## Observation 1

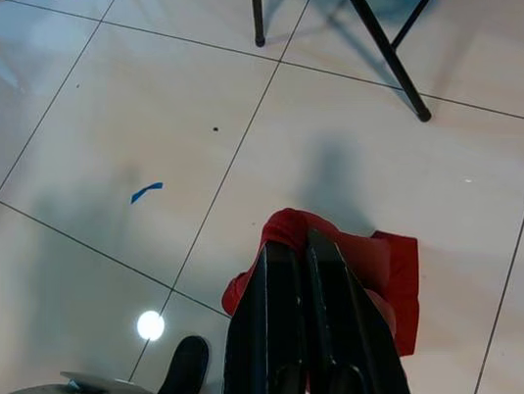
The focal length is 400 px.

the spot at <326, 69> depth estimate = 86.5 centimeters
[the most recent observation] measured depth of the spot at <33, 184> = 97.3 centimeters
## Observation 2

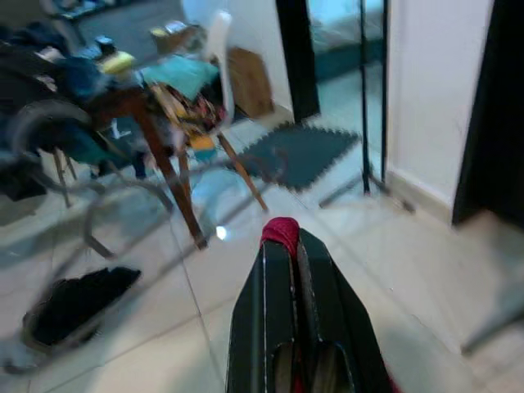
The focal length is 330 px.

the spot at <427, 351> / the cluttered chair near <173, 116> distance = 98.3 centimeters
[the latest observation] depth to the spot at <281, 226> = 10.0 centimeters
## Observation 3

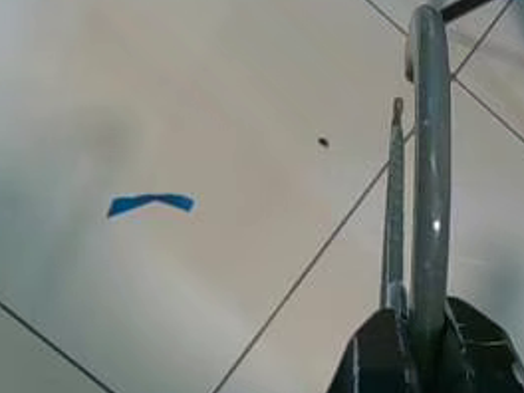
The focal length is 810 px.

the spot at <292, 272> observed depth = 84.4 centimeters
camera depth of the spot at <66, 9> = 87.3 centimeters
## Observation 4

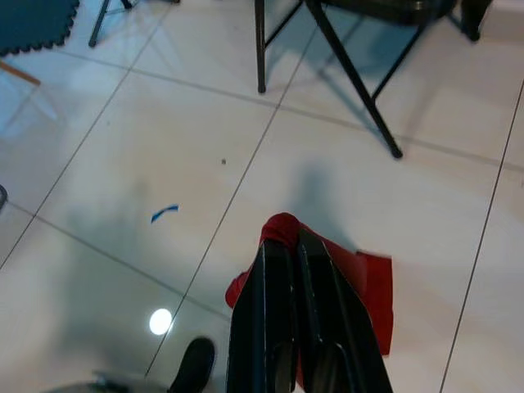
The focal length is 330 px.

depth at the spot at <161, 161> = 94.5 centimeters
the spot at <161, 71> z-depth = 106.5 centimeters
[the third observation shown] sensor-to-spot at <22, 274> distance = 76.2 centimeters
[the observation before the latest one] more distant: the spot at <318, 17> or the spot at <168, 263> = the spot at <318, 17>
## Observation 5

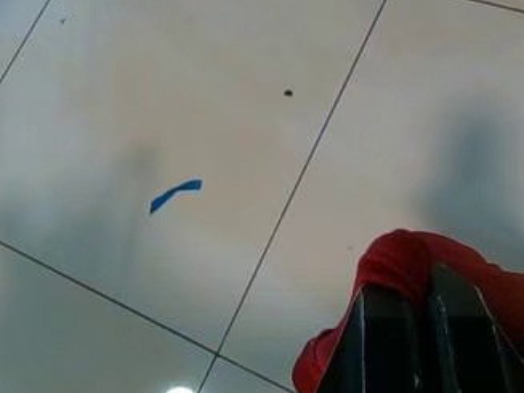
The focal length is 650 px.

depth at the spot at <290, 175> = 85.9 centimeters
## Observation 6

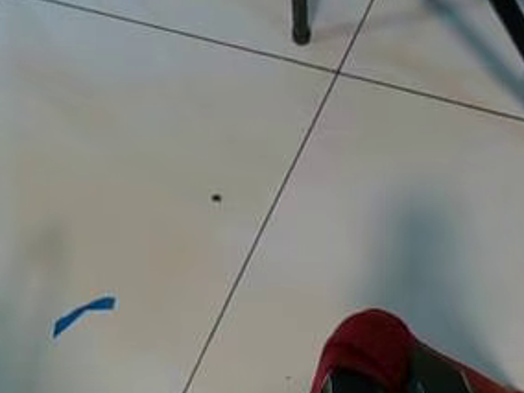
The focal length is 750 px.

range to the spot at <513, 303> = 74.9 centimeters
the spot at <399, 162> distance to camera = 85.9 centimeters
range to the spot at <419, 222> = 81.9 centimeters
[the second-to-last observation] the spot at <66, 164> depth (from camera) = 100.6 centimeters
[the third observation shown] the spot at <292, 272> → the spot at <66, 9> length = 35.7 centimeters
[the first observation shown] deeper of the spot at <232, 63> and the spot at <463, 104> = the spot at <232, 63>
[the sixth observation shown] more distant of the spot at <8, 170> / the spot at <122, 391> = the spot at <8, 170>
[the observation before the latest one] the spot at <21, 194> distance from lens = 102.0 centimeters
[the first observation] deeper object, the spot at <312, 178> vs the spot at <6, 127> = the spot at <6, 127>
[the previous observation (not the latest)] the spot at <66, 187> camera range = 99.4 centimeters
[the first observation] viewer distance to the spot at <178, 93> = 94.7 centimeters
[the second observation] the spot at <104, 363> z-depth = 105.6 centimeters
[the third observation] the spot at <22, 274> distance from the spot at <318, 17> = 45.0 centimeters
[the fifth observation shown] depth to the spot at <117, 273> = 91.6 centimeters
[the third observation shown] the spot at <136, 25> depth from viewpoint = 89.1 centimeters
